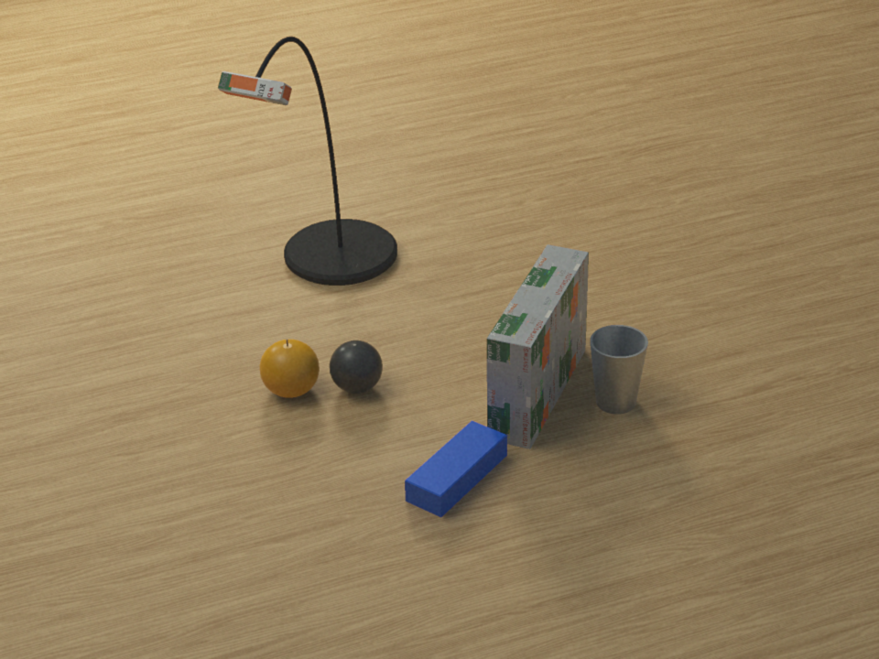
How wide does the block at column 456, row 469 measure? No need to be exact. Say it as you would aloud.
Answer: six centimetres
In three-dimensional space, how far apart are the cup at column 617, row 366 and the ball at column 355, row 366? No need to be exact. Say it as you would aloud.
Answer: thirty-four centimetres
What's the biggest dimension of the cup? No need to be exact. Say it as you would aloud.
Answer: eleven centimetres
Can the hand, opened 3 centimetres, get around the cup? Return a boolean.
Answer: false
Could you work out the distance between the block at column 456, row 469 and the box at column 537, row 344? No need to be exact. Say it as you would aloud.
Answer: eighteen centimetres
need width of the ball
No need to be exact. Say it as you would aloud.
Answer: seven centimetres
